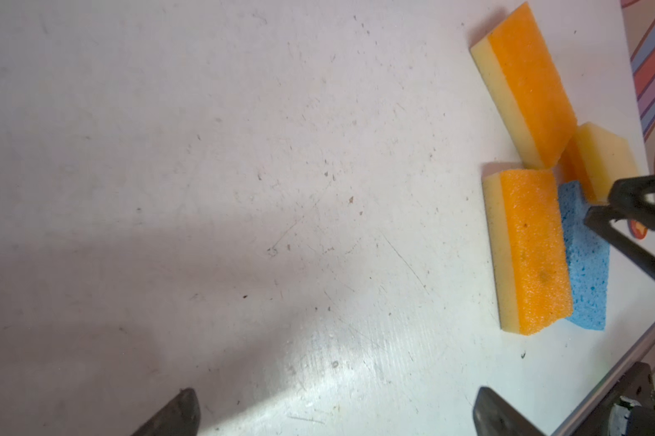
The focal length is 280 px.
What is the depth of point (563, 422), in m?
0.258
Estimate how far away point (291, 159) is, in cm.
15.0
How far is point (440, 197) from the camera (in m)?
0.201
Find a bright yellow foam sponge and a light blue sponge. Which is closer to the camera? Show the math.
Bright yellow foam sponge: at (510, 54), depth ≈ 22.3 cm
Light blue sponge: at (585, 246), depth ≈ 26.6 cm
Compare the depths: 22.3 < 26.6
Answer: bright yellow foam sponge
